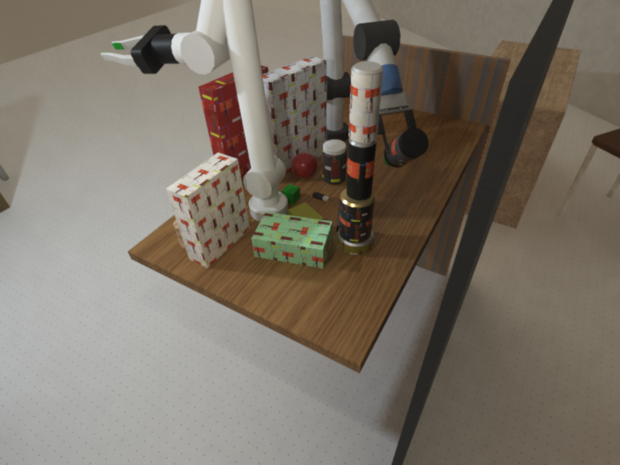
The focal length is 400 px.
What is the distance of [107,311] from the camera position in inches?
70.05

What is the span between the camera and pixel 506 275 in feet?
6.120

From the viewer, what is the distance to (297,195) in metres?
1.068

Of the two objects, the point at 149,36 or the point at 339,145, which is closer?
the point at 149,36

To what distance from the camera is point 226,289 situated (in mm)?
855

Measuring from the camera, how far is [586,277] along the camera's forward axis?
1844 millimetres

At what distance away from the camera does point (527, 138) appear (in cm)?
179.9

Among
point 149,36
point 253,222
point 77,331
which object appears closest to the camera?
point 149,36

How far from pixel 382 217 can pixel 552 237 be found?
58.06 inches

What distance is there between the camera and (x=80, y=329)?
1710mm

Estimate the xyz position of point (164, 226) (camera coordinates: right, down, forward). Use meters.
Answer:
(-0.368, -0.015, 1.013)

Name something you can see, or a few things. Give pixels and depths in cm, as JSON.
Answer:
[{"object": "cube", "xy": [291, 194], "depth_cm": 104.1}, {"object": "can", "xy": [360, 170], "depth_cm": 77.6}, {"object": "box", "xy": [210, 208], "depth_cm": 83.9}]

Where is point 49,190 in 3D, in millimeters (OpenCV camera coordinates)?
(-1617, -263, 2485)

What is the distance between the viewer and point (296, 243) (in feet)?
2.844

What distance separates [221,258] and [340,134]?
23.43 inches

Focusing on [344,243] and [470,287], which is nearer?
[344,243]

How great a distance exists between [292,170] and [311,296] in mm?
445

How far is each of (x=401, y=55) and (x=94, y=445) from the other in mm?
1693
